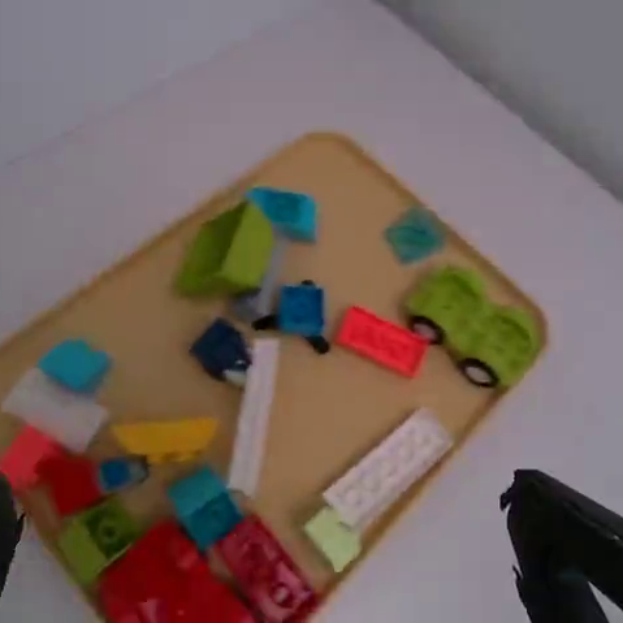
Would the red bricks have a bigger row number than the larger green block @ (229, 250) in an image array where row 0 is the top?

yes

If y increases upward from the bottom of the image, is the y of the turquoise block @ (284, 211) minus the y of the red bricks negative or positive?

positive

